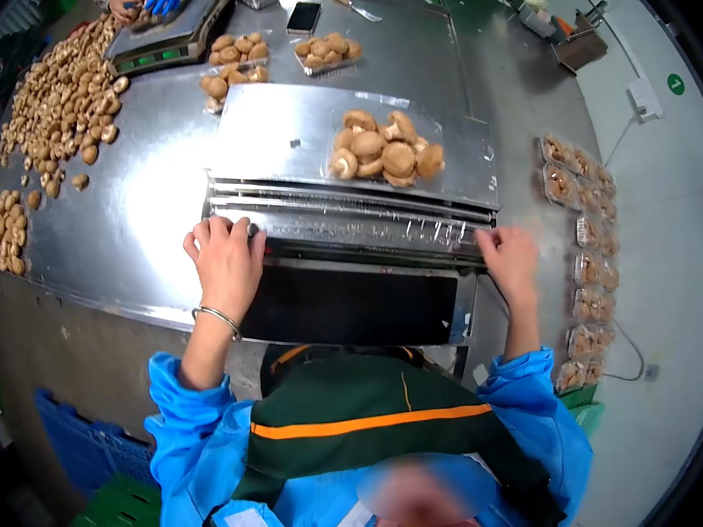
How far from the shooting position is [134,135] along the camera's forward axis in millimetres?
479

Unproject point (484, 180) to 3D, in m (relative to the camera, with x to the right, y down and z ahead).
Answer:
(0.652, -0.397, 1.155)

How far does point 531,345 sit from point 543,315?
0.54 meters

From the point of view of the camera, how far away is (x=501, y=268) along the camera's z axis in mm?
337

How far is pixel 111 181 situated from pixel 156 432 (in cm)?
64.1

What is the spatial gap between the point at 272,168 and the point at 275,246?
0.12 meters

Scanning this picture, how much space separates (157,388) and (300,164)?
14.04 inches

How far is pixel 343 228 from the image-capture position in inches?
15.24

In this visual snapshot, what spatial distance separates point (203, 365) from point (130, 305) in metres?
0.41

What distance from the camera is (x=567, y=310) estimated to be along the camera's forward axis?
0.72 metres

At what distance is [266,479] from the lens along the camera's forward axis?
0.14 metres

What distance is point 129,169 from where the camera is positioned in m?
0.48

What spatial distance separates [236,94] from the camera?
1.178 ft

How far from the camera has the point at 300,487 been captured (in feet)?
0.47

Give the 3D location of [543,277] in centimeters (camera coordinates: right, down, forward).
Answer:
(62.0, 5.1, 71.1)

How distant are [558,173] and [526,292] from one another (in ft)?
1.88

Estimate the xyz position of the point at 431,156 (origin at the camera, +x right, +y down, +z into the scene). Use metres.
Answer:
(0.109, -0.143, 0.335)

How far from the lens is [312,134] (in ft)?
1.25
